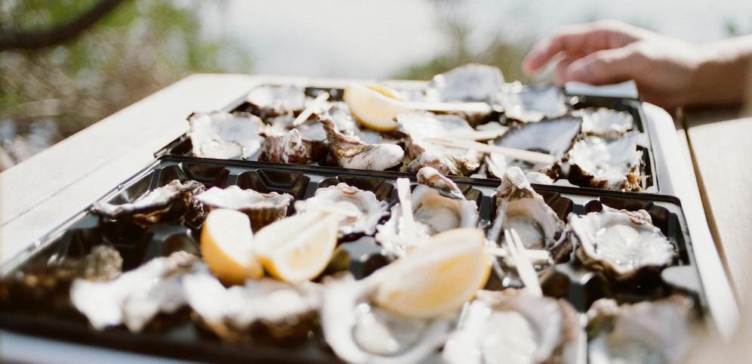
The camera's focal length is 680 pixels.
How much jaw opening does the lemon slice seen at (436, 276) require? -> Around 3.8 centimetres across.
I need the width of the toothpick seen at (522, 263). -> Around 0.9 centimetres across.
What's the biggest dimension of the wooden skewer seen at (495, 149)? -> close to 10.0 centimetres
If you measured straight from the open oyster on half shell seen at (253, 307) to the lemon slice seen at (436, 276) with a ruler, what would you get? -> About 9.4 centimetres apart.
